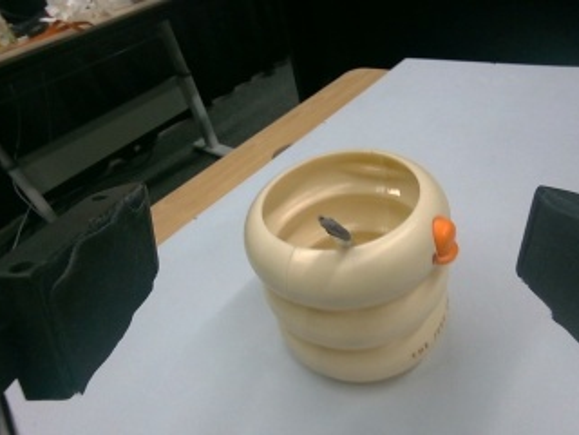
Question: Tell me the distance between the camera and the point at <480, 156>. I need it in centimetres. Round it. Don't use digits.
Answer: Thirty-five centimetres

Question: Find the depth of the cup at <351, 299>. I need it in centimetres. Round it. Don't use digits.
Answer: Seventeen centimetres

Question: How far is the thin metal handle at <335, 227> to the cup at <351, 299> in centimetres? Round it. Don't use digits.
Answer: Four centimetres

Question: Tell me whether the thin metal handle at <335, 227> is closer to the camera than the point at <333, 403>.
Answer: Yes

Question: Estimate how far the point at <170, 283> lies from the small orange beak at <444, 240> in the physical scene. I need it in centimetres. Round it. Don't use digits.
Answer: Twenty-three centimetres

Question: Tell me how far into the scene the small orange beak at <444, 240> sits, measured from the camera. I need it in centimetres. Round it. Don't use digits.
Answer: Seventeen centimetres

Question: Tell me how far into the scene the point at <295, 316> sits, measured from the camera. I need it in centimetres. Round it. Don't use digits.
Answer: Nineteen centimetres

